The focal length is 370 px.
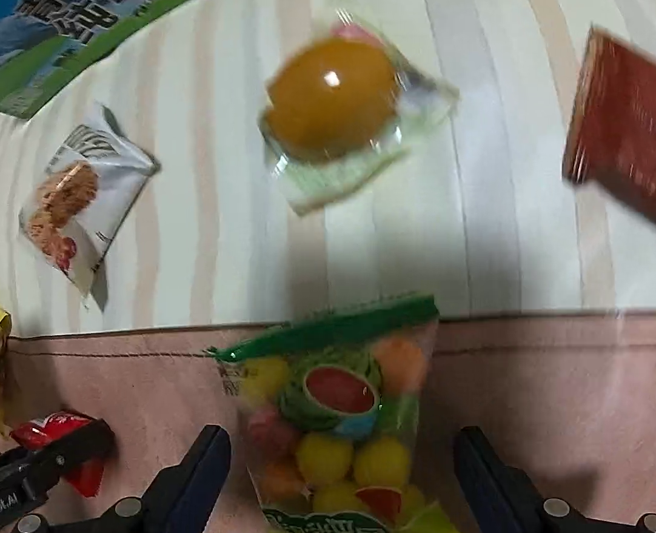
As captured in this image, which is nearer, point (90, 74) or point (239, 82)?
point (239, 82)

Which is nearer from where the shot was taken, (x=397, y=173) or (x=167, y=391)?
(x=397, y=173)

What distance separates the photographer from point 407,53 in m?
0.112

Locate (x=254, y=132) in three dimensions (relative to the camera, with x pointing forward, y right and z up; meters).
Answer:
(0.134, -0.027, 0.052)

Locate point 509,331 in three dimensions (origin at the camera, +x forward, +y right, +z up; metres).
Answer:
(0.099, 0.053, -0.017)

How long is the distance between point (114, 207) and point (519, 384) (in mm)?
180

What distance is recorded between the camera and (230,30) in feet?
0.465

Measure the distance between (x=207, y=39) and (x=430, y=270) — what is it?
0.145 metres

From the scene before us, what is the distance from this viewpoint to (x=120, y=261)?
155 millimetres

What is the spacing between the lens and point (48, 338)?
175 mm

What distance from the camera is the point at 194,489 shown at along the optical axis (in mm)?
74

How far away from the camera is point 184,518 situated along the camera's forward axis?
6.5cm

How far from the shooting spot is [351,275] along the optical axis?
0.384 ft

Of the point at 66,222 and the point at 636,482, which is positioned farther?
the point at 66,222

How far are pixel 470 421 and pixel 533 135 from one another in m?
0.090

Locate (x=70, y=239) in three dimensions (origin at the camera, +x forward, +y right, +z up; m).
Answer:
(0.149, -0.123, 0.019)

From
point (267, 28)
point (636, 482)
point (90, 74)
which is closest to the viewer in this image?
point (636, 482)

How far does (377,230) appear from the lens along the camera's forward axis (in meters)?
0.114

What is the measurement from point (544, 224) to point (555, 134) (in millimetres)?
30

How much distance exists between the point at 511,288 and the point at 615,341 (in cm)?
3.8

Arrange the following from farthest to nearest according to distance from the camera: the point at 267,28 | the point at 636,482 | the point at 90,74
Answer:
1. the point at 90,74
2. the point at 267,28
3. the point at 636,482

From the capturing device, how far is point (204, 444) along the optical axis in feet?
0.300

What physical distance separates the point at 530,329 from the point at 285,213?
0.087 metres
